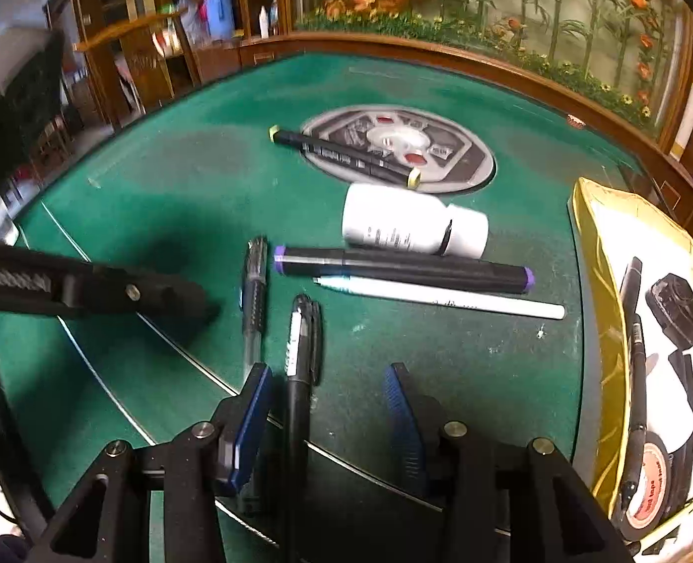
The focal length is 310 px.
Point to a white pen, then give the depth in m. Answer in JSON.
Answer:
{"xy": [439, 296], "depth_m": 0.153}

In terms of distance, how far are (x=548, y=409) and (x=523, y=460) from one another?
0.078 metres

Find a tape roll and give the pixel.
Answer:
[649, 482]

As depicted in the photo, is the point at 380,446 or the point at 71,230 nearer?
the point at 380,446

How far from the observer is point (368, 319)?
150mm

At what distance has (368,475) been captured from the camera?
105 millimetres

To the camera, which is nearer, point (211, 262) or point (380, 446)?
point (380, 446)

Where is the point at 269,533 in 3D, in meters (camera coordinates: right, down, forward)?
(-0.029, 0.099, 0.087)

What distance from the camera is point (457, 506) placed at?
4.8 cm

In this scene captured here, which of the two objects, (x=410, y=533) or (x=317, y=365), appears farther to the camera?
(x=317, y=365)

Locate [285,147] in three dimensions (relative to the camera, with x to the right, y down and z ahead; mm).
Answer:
(-55, -125, 261)

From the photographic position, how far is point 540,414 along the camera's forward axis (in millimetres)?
118

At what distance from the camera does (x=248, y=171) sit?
0.773 ft

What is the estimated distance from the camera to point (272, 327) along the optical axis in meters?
0.146

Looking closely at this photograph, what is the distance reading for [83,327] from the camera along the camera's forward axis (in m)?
0.139

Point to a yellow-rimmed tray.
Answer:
(611, 320)

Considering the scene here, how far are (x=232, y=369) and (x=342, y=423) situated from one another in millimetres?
57

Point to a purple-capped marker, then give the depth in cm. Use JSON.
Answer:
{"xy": [405, 268], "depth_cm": 15.2}

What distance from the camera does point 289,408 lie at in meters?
0.117

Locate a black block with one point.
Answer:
(675, 308)

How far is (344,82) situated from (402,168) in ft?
1.016

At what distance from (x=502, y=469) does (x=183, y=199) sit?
0.258m

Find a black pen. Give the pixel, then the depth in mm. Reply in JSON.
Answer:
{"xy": [301, 353], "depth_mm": 129}
